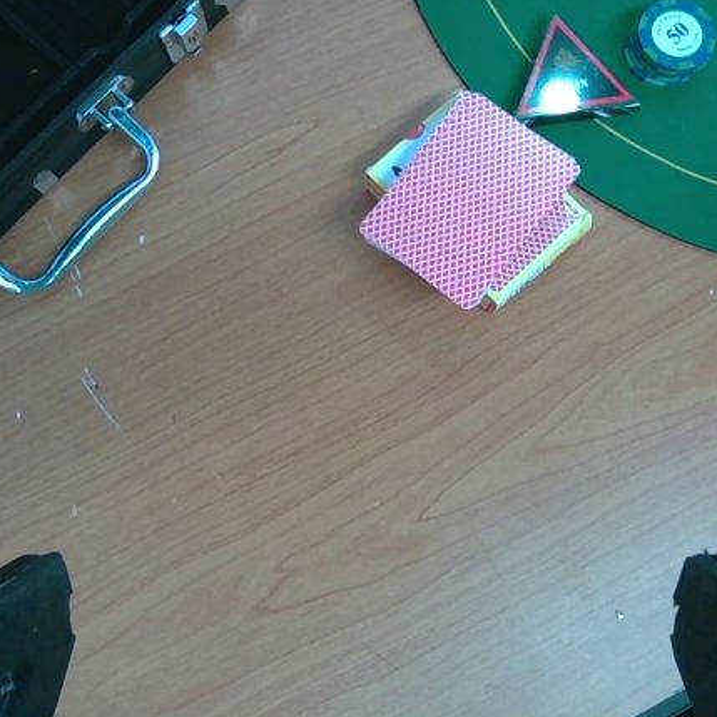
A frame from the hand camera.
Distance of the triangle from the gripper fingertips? 31.4 cm
